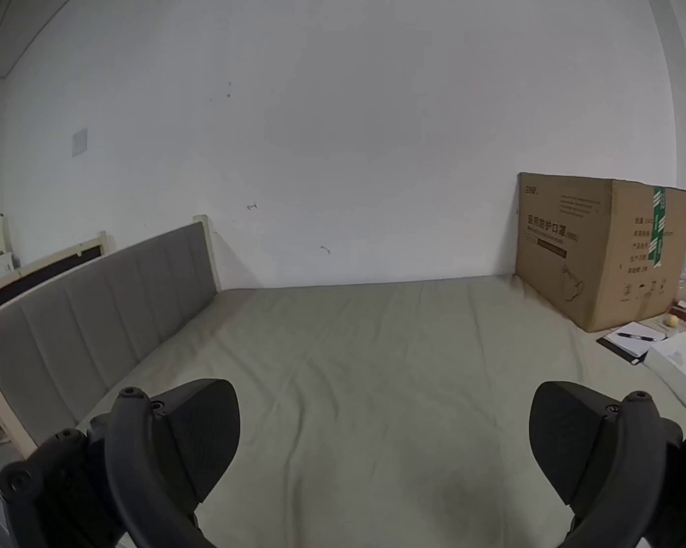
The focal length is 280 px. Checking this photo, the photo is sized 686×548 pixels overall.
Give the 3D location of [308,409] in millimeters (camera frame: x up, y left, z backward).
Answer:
(-306, 86, -586)

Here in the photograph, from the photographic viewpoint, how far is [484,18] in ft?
2.62

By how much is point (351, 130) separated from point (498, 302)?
0.93 metres

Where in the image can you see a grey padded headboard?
(92, 322)

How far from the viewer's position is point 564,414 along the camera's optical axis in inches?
2.42

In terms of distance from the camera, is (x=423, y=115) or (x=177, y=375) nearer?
(x=177, y=375)

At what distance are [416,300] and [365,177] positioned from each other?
565 millimetres

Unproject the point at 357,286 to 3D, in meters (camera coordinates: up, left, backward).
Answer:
(-0.058, -0.063, -1.256)

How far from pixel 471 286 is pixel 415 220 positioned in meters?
0.38

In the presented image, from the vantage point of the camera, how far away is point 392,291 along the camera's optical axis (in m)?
1.17

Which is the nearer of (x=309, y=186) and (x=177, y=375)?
(x=177, y=375)

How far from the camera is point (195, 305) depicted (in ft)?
3.73

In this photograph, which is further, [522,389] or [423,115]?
[423,115]

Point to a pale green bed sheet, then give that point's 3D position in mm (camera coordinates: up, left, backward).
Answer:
(373, 358), at (-235, -79, -746)

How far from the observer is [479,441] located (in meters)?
0.43

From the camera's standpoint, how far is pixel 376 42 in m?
0.93

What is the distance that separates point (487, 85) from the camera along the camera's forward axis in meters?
0.93

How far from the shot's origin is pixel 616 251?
0.55 metres

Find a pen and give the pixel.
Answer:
(633, 336)

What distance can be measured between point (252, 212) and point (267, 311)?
479 mm
